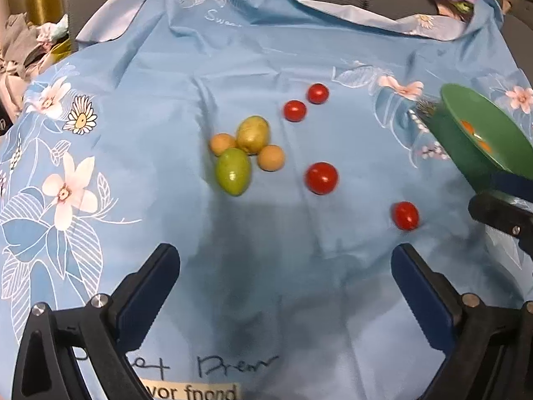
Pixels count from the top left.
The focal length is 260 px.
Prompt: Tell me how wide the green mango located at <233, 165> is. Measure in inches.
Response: about 1.3 in

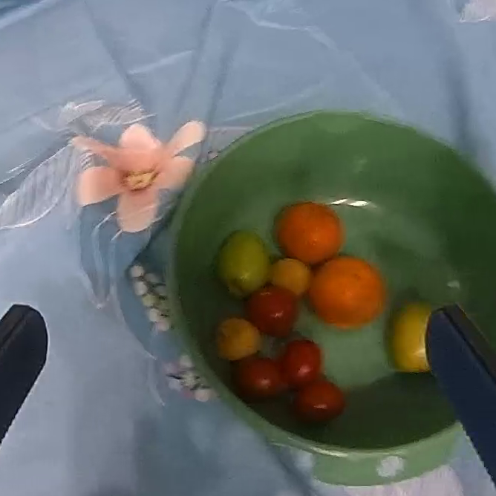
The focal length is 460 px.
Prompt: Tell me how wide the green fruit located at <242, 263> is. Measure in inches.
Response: about 1.3 in

